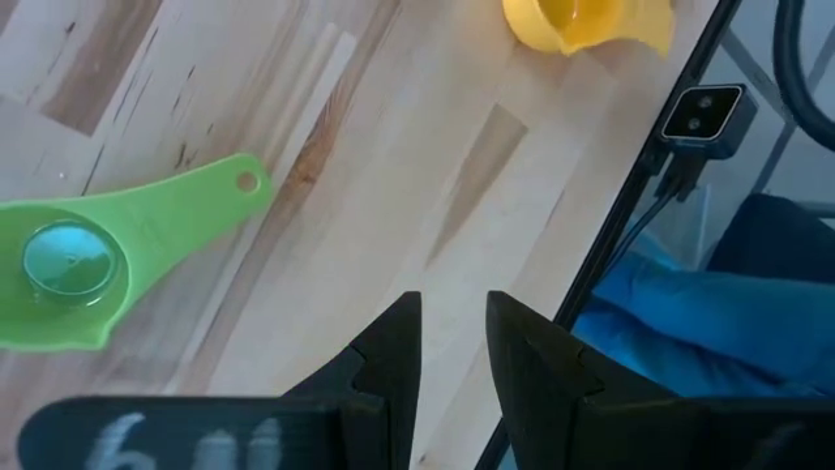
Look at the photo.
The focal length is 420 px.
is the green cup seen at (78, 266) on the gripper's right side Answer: No
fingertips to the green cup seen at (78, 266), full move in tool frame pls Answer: 178 millimeters to the left, 27 millimeters down, 91 millimeters forward
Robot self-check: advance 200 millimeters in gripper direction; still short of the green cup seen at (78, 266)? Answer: No
